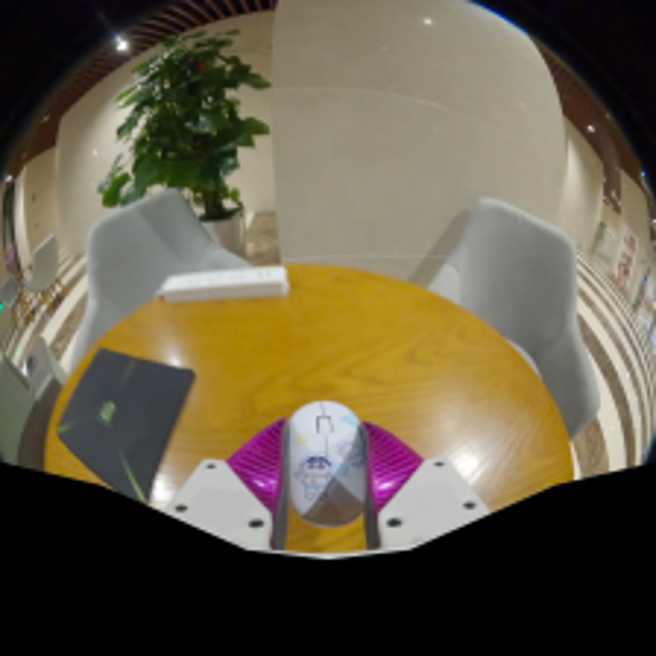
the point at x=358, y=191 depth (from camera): 77cm
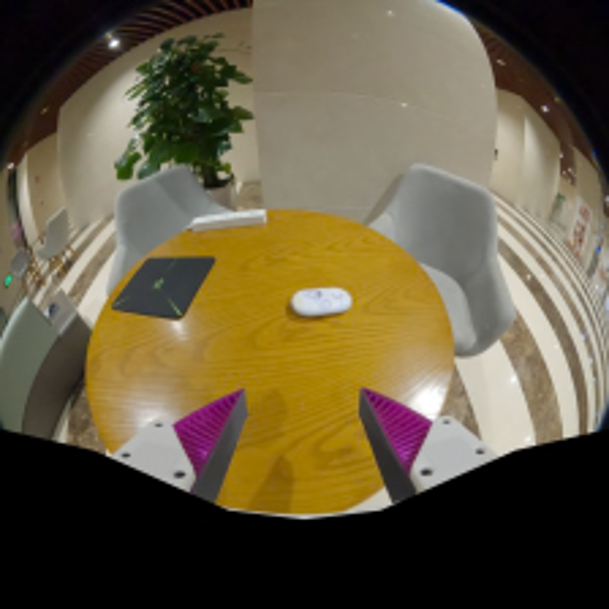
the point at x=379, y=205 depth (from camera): 117cm
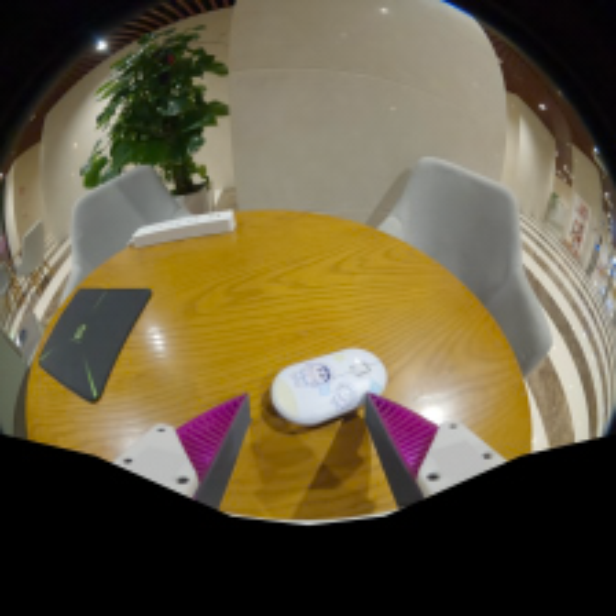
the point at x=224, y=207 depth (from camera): 271cm
